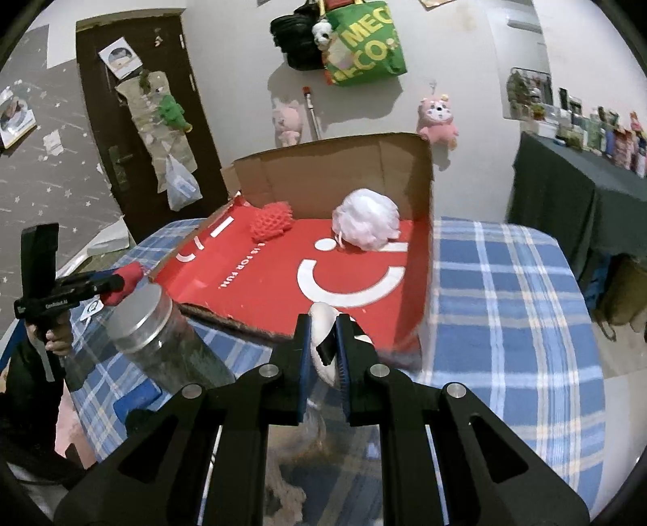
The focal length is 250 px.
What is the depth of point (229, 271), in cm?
37.2
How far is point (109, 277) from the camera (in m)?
0.21
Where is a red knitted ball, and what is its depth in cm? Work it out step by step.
Location: (271, 219)
Opposite edges: (250, 228), (292, 214)
Size in the image = sqrt((292 - 250)^2 + (228 - 214)^2) = 44 px
True size: about 7.6 cm
Distance = focal length * true size / size in the image = 250 * 7.6 / 44 = 43.2 cm
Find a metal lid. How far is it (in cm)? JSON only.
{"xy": [140, 317], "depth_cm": 12.3}
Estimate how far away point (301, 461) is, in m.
0.14
